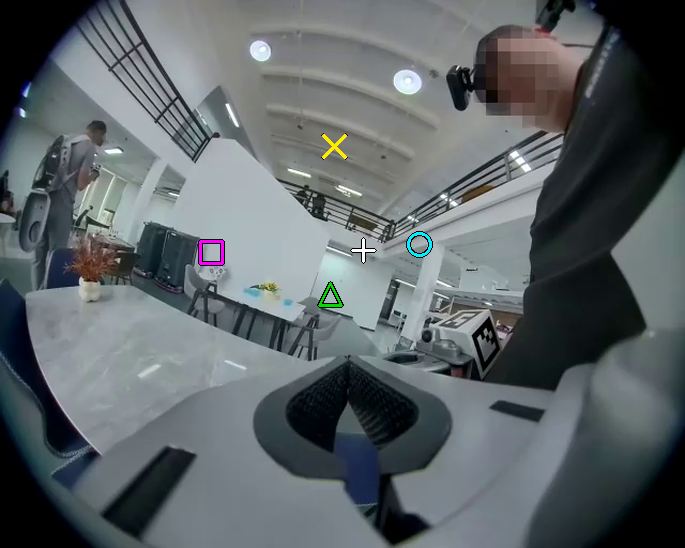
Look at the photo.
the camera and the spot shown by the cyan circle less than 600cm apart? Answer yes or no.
yes

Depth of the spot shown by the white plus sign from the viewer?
about 480cm

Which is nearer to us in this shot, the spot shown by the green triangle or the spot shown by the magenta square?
the spot shown by the magenta square

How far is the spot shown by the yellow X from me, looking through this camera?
about 525cm

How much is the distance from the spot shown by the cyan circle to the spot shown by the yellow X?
about 526cm

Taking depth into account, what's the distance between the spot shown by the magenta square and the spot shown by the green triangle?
about 386cm

